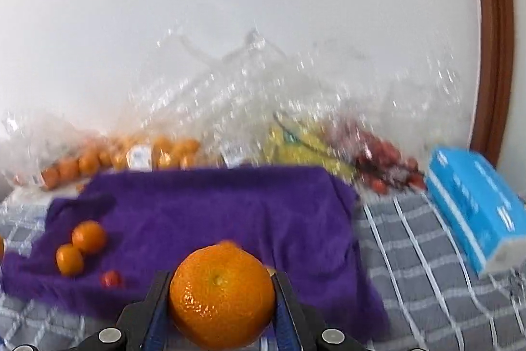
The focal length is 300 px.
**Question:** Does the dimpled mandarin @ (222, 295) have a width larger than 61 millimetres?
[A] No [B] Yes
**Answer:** A

